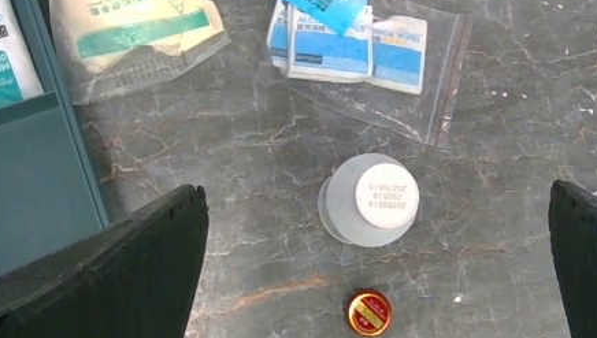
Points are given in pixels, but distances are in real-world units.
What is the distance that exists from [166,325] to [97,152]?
0.813ft

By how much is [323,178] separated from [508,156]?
0.118 m

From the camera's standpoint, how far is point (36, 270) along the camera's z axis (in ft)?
0.330

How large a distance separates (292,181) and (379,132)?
61 mm

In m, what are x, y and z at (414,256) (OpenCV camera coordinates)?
(0.070, 0.052, 0.353)

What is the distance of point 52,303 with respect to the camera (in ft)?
0.285

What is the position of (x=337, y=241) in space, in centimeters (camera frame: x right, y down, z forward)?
(2.4, 4.2, 35.3)

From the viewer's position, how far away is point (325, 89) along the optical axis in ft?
1.196

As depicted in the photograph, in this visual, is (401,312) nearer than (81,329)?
No

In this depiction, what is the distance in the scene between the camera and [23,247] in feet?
1.136

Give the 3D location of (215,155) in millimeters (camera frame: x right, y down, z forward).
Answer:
(-47, -9, 358)

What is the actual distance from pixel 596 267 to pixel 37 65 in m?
0.330

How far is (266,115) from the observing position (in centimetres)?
36.1

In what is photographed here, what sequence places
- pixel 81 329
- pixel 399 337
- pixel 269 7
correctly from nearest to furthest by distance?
pixel 81 329
pixel 399 337
pixel 269 7

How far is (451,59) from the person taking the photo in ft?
1.190

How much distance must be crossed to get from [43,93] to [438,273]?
25.1 cm

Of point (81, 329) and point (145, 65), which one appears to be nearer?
point (81, 329)

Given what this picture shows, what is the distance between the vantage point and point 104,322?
0.101 meters

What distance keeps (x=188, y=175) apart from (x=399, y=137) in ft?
0.417

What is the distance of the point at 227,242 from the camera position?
35.1 cm

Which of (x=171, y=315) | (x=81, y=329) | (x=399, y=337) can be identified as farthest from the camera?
(x=399, y=337)

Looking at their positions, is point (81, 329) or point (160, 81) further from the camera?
point (160, 81)

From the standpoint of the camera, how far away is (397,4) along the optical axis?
37.0 centimetres
